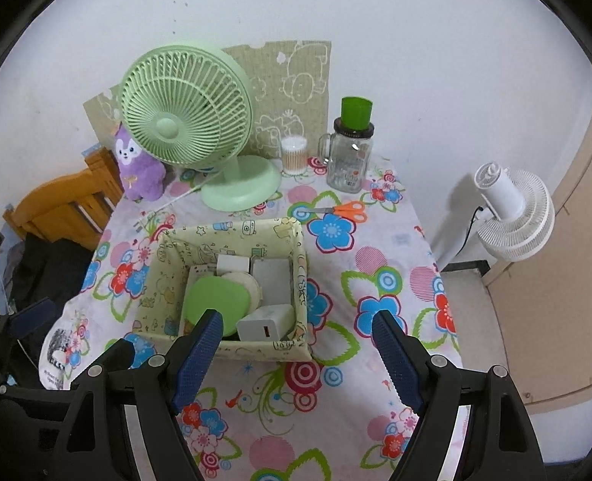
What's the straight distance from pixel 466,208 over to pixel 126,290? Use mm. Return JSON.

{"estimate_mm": 1062}

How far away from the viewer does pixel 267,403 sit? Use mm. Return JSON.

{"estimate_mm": 247}

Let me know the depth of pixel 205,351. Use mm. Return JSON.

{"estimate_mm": 89}

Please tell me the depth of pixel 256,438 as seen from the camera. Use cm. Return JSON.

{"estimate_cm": 21.5}

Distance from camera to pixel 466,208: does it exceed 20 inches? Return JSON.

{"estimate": true}

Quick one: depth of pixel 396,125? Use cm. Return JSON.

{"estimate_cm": 48.7}

